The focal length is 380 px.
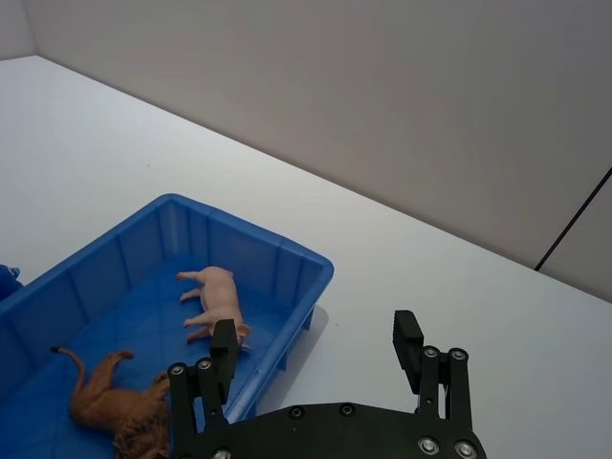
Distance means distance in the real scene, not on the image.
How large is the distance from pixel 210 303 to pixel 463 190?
12.76 inches

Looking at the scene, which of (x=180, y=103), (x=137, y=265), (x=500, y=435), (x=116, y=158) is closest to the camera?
(x=500, y=435)

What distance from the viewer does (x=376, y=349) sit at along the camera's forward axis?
0.340 m

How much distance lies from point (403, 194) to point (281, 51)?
24.5 centimetres

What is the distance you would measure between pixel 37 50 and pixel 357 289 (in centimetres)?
81.3

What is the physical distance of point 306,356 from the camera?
0.326 m

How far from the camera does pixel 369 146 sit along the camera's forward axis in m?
0.490

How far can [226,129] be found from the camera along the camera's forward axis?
1.969 feet

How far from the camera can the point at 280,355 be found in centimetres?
24.9

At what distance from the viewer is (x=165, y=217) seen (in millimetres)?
357

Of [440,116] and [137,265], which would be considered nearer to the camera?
[137,265]

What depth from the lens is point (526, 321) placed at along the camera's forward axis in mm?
387

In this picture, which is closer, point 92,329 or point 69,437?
point 69,437

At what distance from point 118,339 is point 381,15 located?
1.357 ft

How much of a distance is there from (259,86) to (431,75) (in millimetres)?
237

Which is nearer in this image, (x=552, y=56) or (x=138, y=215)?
(x=138, y=215)

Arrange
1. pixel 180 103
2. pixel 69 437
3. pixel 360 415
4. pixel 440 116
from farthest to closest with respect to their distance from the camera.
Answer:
pixel 180 103
pixel 440 116
pixel 69 437
pixel 360 415

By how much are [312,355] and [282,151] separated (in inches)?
13.00

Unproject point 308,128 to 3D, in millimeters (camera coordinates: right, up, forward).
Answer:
(9, 140, 523)

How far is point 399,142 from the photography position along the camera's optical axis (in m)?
0.466

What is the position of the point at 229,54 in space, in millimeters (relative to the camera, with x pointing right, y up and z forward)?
(-103, 248, 528)

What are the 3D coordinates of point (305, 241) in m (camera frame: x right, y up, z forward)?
(0.004, -0.014, 0.438)

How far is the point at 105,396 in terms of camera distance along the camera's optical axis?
255mm
